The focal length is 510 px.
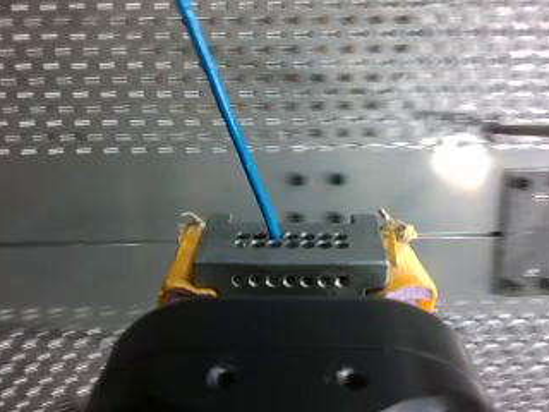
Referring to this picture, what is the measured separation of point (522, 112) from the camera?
40.4cm

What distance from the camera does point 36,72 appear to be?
1.341 ft

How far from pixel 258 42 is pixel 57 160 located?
184 mm

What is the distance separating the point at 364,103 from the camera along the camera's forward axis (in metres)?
0.406

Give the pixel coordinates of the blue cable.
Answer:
(225, 110)

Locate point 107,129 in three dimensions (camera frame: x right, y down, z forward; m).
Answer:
(-0.131, -0.060, 0.415)

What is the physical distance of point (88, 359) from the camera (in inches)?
17.38

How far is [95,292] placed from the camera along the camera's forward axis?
0.434 m

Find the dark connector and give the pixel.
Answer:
(287, 256)

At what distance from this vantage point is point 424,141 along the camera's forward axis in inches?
16.10

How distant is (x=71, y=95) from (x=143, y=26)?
7.8 centimetres

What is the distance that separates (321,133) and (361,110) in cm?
3.5

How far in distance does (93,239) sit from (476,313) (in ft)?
1.064

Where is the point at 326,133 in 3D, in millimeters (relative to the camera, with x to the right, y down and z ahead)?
(42, -58, 410)

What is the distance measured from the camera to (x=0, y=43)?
1.329ft

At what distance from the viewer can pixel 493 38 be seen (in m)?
0.396
